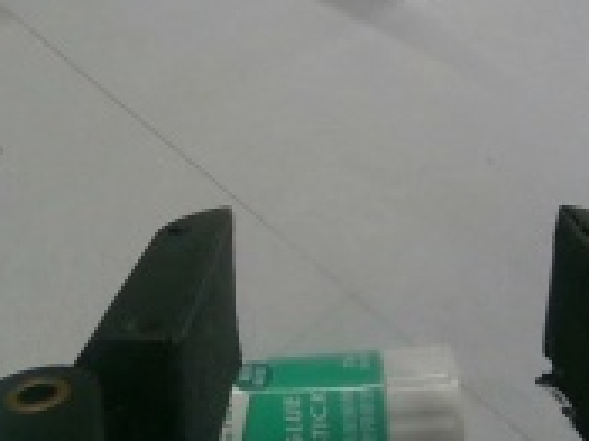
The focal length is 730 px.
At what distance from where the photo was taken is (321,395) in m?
0.138

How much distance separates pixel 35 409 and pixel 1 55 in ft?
0.761

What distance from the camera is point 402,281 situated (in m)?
0.184

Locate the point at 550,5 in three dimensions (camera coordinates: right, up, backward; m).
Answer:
(0.091, 0.077, -0.256)

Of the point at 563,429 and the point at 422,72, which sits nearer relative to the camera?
the point at 563,429

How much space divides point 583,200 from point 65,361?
14.0 centimetres

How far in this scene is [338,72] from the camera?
243mm

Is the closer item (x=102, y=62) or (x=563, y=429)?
(x=563, y=429)

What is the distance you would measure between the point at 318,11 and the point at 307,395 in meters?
0.169

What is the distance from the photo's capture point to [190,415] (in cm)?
7.4

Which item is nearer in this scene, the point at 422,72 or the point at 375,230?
the point at 375,230

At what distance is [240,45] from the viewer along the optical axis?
258mm

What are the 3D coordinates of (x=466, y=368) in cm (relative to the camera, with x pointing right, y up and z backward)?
(3.9, -3.4, -16.6)

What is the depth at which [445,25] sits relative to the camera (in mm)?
254

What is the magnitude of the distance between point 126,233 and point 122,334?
0.137 m

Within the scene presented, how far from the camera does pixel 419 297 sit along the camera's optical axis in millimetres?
180

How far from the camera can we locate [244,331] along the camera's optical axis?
179 mm
